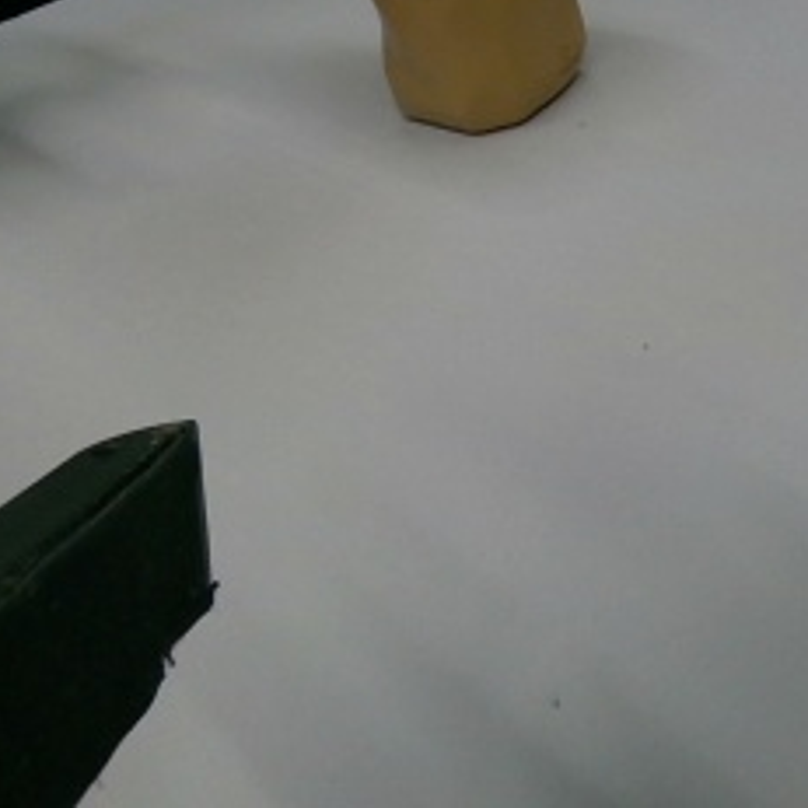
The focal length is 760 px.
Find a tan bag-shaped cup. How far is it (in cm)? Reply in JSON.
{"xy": [480, 26], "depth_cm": 27.1}
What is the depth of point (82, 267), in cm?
28.5
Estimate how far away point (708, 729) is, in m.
0.140
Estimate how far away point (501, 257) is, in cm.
24.6
